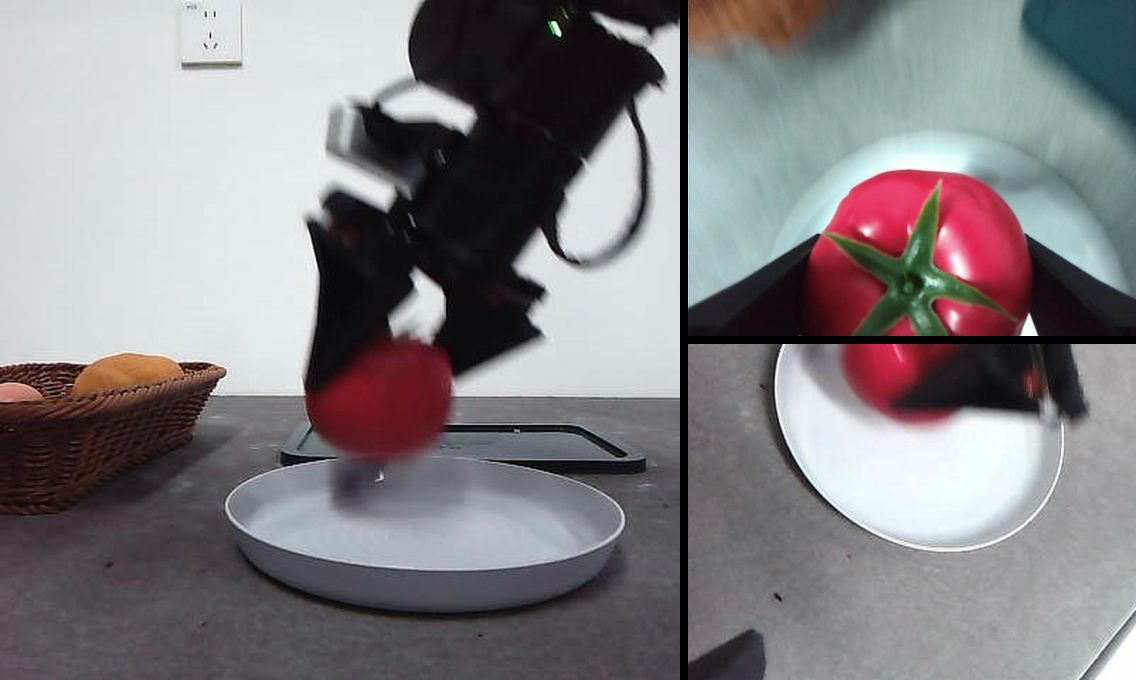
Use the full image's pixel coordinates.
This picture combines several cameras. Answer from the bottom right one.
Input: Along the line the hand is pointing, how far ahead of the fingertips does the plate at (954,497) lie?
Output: ~251 mm.
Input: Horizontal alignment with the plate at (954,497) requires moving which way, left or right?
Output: Left.
